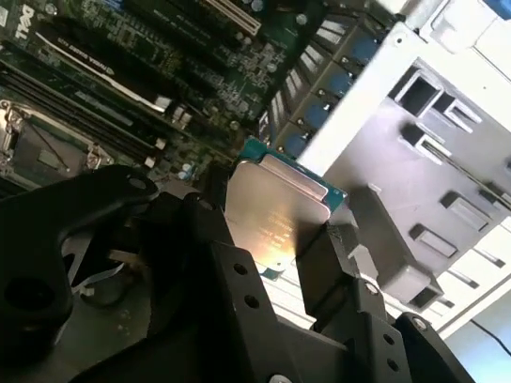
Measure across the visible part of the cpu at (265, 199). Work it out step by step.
Real size ~ 4.0 cm
Edge pixels: (233, 172), (310, 238)
Apparent size = sqrt((310 - 233)**2 + (238 - 172)**2) = 101 px
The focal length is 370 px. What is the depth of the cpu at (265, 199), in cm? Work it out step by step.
Depth = focal length * real size / apparent size = 370 * 4.0 / 101 = 14.7 cm
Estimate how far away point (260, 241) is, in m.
0.147
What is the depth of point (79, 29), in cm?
29.1
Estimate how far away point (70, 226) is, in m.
0.080
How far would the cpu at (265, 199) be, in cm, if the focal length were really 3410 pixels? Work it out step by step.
Depth = focal length * real size / apparent size = 3410 * 4.0 / 101 = 135.0 cm
